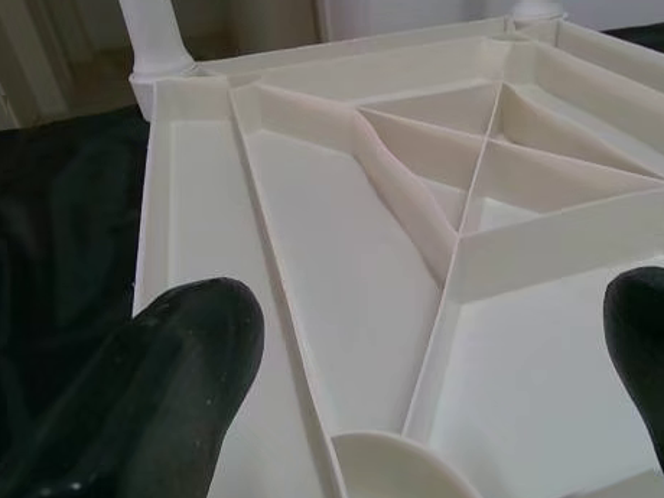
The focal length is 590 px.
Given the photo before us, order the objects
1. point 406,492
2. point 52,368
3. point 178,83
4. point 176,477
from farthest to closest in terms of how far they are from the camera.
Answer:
1. point 178,83
2. point 52,368
3. point 406,492
4. point 176,477

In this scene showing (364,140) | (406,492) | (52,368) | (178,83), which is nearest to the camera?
(406,492)

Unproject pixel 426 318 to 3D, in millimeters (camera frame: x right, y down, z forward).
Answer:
(34, 25, 211)

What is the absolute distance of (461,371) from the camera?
18.6 centimetres

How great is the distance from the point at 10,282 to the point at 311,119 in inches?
7.34

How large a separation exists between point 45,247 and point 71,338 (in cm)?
9.4

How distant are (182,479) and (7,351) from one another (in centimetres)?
20.6

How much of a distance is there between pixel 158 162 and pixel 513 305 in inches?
8.38

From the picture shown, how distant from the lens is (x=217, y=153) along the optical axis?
1.215 ft

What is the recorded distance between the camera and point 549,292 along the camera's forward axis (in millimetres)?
219

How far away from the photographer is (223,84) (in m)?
0.422

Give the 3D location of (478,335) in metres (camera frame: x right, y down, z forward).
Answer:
(0.051, 0.030, 0.201)

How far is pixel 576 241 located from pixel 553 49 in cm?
25.5

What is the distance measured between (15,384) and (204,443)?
0.179 m

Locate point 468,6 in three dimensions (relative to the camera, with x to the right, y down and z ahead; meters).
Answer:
(0.146, -0.260, 0.620)

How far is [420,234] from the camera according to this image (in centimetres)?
25.2

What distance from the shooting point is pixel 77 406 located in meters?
0.063

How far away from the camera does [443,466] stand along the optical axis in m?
0.141

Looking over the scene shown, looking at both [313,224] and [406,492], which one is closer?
[406,492]

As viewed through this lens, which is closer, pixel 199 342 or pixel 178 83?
pixel 199 342

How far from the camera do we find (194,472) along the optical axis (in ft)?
0.252

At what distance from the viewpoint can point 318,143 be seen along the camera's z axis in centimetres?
36.5

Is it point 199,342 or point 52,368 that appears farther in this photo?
point 52,368
